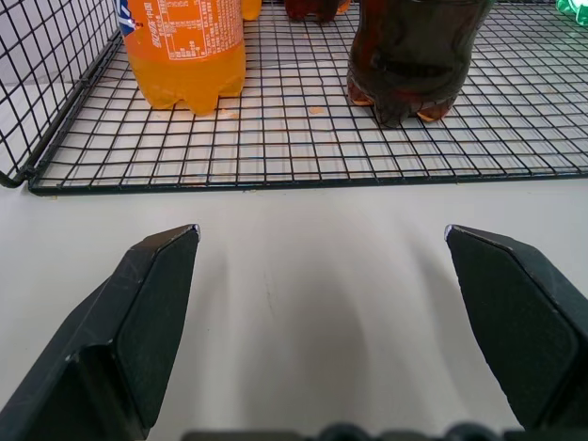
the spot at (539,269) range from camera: 7.1 centimeters
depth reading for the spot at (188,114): 21.7 centimeters
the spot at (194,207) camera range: 16.1 centimeters
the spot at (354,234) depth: 15.0 centimeters
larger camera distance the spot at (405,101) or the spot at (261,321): The spot at (405,101)
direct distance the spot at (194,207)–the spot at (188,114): 8.2 centimeters
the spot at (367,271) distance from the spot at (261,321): 4.3 centimeters
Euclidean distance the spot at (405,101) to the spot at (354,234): 8.7 centimeters
